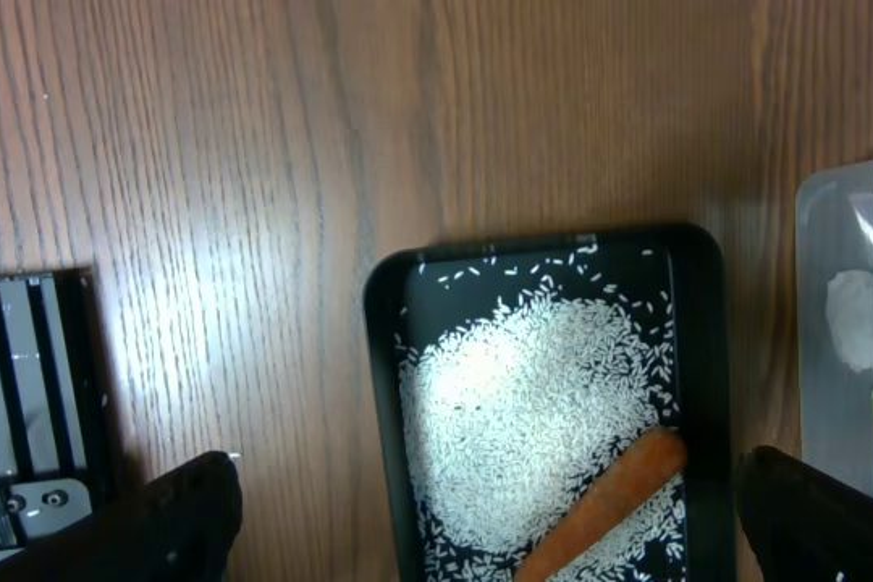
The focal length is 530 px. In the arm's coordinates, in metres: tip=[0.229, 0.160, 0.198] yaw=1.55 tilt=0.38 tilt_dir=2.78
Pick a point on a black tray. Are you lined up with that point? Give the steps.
Black tray: pixel (683, 265)
Where the gripper would land: (434, 313)
Offset right in the image ≈ 0.142 m
Offset up in the image ≈ 0.029 m
Image right, in the arm's axes = (cos(yaw), sin(yaw)) = (cos(1.55), sin(1.55)) = (0.021, 1.000)
Image up, in the arm's axes = (-sin(yaw), cos(yaw)) = (-1.000, 0.021)
Move = offset right × image right + offset up × image up = 0.142 × (0.021, 1.000) + 0.029 × (-1.000, 0.021) = (-0.026, 0.143) m
New position = tip + move = (0.229, 0.160) + (-0.026, 0.143) = (0.203, 0.303) m
Distance to move = √((-0.026)² + 0.143²) = 0.145 m
Lined up (within 0.02 m)? 0.145 ≥ 0.02, so no
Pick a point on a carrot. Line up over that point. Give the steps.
Carrot: pixel (650, 461)
Where the gripper would land: (434, 313)
Offset right in the image ≈ 0.123 m
Offset up in the image ≈ -0.082 m
Image right, in the arm's axes = (cos(yaw), sin(yaw)) = (cos(1.55), sin(1.55)) = (0.021, 1.000)
Image up, in the arm's axes = (-sin(yaw), cos(yaw)) = (-1.000, 0.021)
Move = offset right × image right + offset up × image up = 0.123 × (0.021, 1.000) + (-0.082) × (-1.000, 0.021) = (0.085, 0.121) m
New position = tip + move = (0.229, 0.160) + (0.085, 0.121) = (0.314, 0.281) m
Distance to move = √(0.085² + 0.121²) = 0.148 m
Lined up before the move (within 0.02 m)? 0.148 ≥ 0.02, so no
